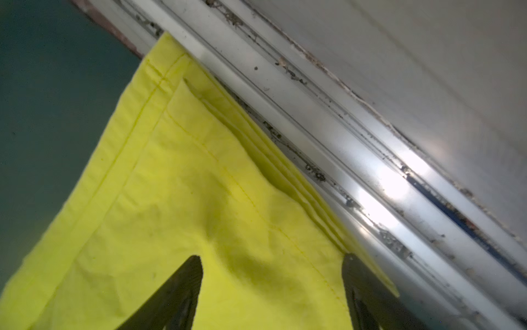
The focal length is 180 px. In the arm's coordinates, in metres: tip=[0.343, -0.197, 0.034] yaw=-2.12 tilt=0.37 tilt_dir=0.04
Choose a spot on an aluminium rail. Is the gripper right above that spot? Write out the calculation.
Aluminium rail: pixel (342, 143)
Where the gripper would land: (274, 244)
Error right in the image: about 0.039 m
Error up in the image: about 0.059 m
Image right, in the arm's axes = (cos(yaw), sin(yaw)) = (cos(-2.12), sin(-2.12)) = (-0.522, -0.853)
Image up, in the arm's axes = (-sin(yaw), cos(yaw)) = (0.853, -0.522)
Move = error right * image right + error up * image up = 0.039 * (-0.522, -0.853) + 0.059 * (0.853, -0.522) = (0.030, -0.064) m
New position = tip + move = (0.343, -0.197) + (0.030, -0.064) = (0.373, -0.261) m
Distance to move = sqrt(0.030^2 + (-0.064)^2) = 0.071 m
Lined up (within 0.02 m)? 0.071 >= 0.02, so no
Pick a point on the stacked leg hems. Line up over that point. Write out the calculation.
Stacked leg hems: pixel (170, 200)
Where the gripper would land: (274, 244)
Error right in the image: about -0.067 m
Error up in the image: about 0.025 m
Image right, in the arm's axes = (cos(yaw), sin(yaw)) = (cos(-2.12), sin(-2.12)) = (-0.522, -0.853)
Image up, in the arm's axes = (-sin(yaw), cos(yaw)) = (0.853, -0.522)
Move = error right * image right + error up * image up = -0.067 * (-0.522, -0.853) + 0.025 * (0.853, -0.522) = (0.056, 0.044) m
New position = tip + move = (0.343, -0.197) + (0.056, 0.044) = (0.399, -0.153) m
Distance to move = sqrt(0.056^2 + 0.044^2) = 0.071 m
Lined up before the move (within 0.02 m)? 0.071 >= 0.02, so no
